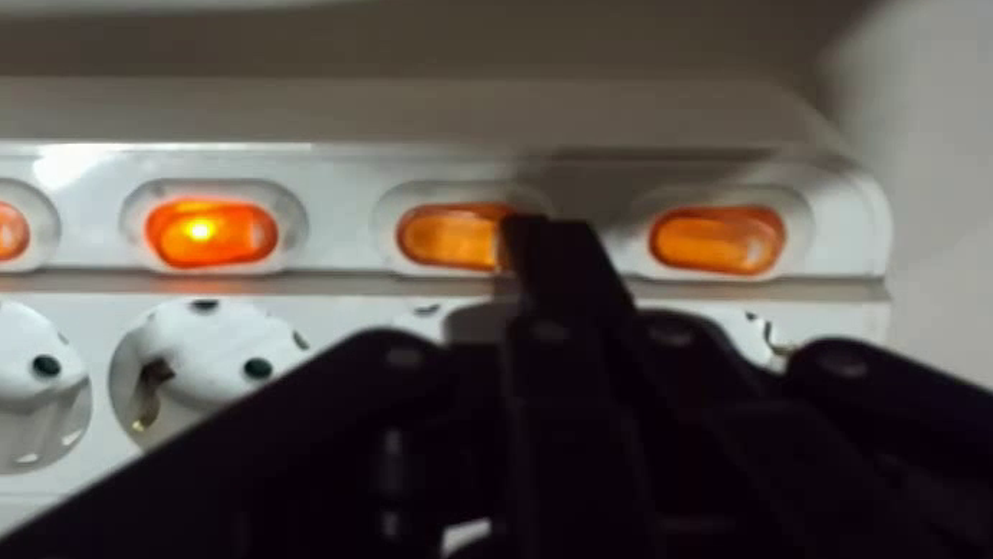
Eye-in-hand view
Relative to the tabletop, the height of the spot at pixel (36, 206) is 1.6 inches.
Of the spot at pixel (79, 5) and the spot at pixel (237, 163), the spot at pixel (237, 163) is higher.
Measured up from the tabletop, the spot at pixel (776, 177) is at 1.7 inches.
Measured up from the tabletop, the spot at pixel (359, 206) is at 1.7 inches.
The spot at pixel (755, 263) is 1.7 inches above the tabletop.
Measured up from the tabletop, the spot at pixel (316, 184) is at 1.7 inches.
